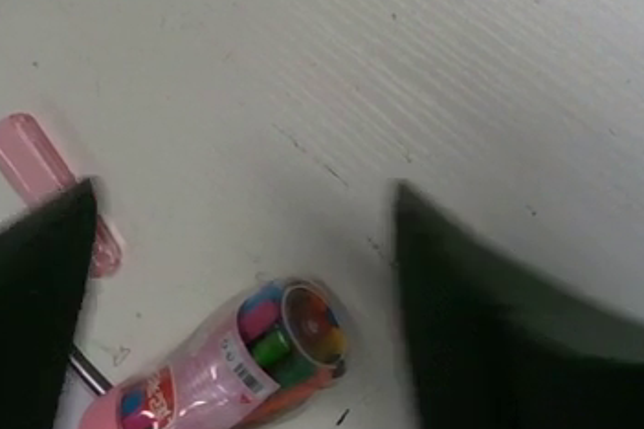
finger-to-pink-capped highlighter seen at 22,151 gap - 21 cm
